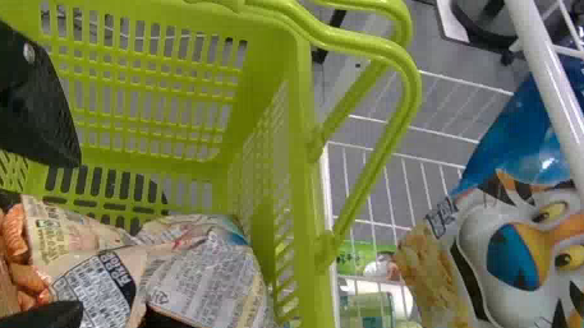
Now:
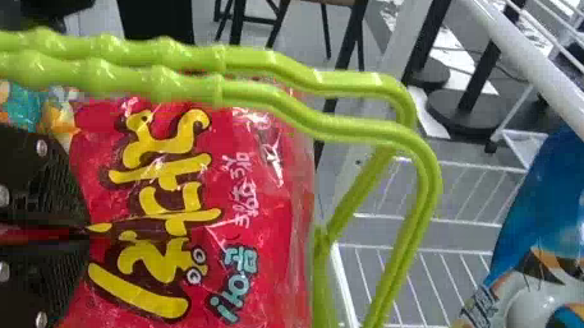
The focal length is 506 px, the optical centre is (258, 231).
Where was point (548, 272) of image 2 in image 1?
[505, 193]
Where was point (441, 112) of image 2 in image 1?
[466, 13]
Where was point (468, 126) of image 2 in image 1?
[490, 32]
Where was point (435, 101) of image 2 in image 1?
out of view
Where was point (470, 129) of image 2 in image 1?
[492, 35]
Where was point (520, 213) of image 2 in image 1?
[496, 135]
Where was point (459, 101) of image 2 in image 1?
[487, 2]
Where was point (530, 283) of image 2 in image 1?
[488, 201]
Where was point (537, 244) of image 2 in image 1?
[502, 167]
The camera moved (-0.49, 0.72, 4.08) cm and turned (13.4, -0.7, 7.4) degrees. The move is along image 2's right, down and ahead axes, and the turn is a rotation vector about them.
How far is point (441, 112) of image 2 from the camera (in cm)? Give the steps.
Match in image 1: (466, 13)
Lens distortion: small
Without the rotation = (466, 13) rotated by (-13.4, 0.7, -7.4) degrees = (437, 119)
Parallax in y = 119 - 112 = 7 px, too small to triangulate
Estimated depth ≈ 215.6 cm
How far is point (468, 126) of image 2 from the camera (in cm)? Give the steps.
Match in image 1: (490, 32)
Lens distortion: small
Without the rotation = (490, 32) rotated by (-13.4, 0.7, -7.4) degrees = (463, 132)
Parallax in y = 132 - 126 = 6 px, too small to triangulate
Estimated depth ≈ 208.5 cm
